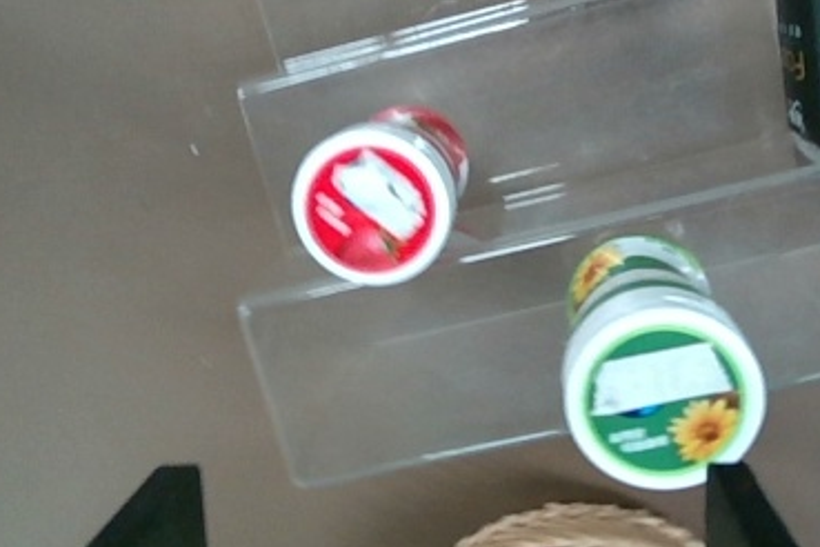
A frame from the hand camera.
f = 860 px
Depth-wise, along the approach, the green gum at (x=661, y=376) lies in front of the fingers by 3 inches.
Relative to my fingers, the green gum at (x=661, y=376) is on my right.
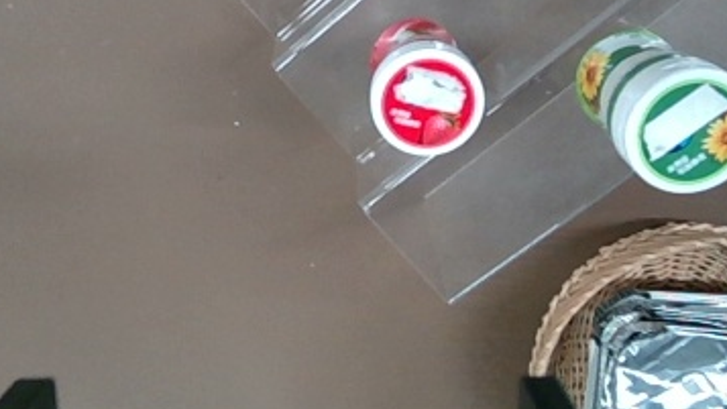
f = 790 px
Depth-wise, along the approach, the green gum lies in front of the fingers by 6 inches.
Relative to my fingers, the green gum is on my right.
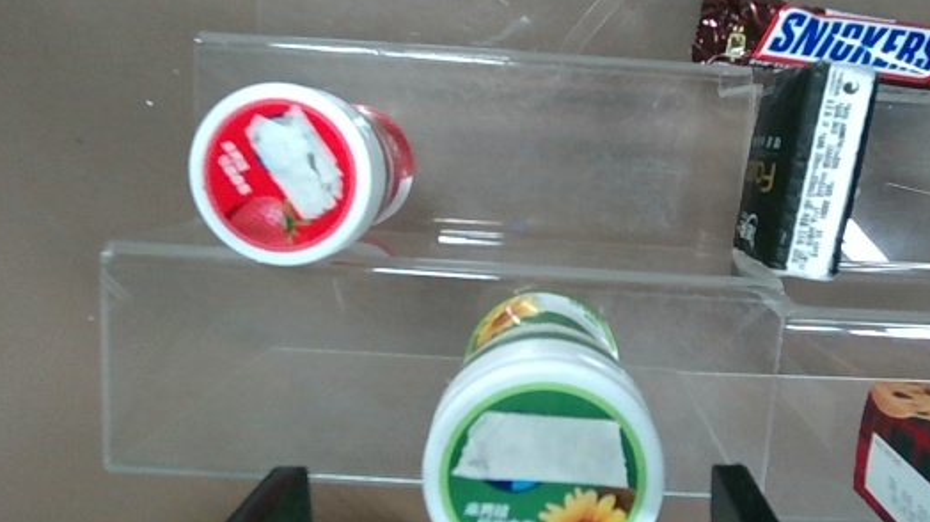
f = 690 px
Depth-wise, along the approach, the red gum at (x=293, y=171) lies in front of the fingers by 2 inches.
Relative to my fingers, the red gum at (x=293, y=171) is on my left.
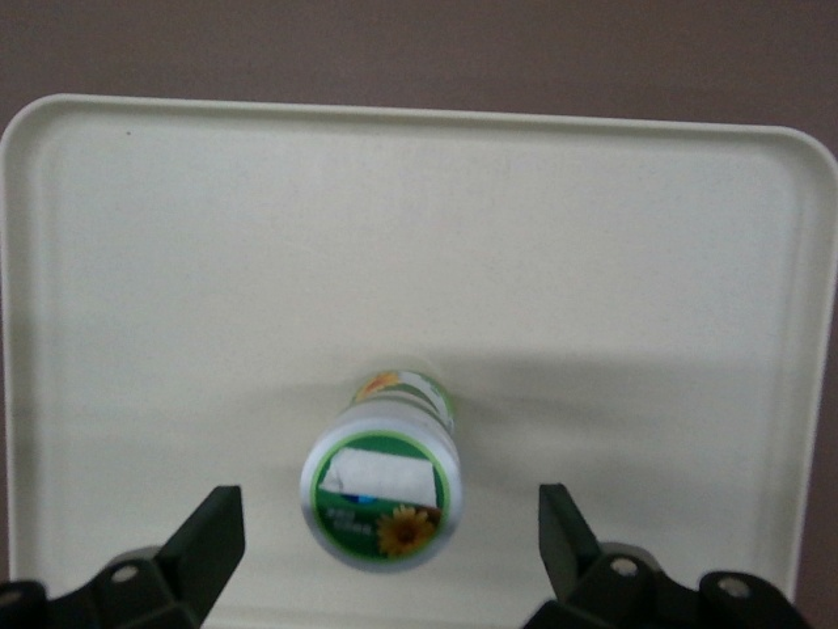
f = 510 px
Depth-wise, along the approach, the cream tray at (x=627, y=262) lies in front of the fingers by 4 inches.
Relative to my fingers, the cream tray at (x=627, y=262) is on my right.
